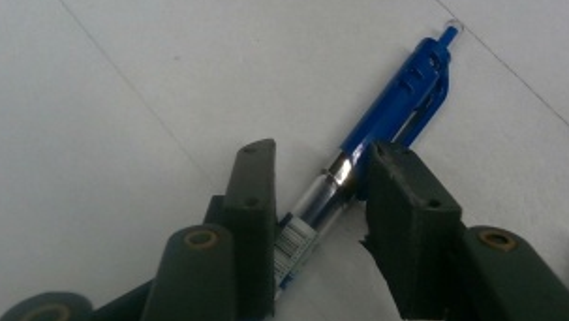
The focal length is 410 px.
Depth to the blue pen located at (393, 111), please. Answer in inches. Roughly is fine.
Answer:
4in from the camera.
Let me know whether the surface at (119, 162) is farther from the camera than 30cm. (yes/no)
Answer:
No
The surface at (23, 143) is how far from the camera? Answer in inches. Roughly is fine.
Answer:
It's 5in away.
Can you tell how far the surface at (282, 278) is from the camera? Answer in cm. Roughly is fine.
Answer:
Roughly 9cm from the viewpoint.
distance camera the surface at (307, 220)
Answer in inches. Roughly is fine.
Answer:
I'd say 4in.
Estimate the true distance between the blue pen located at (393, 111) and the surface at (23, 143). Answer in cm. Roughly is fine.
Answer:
Somewhere around 11cm.
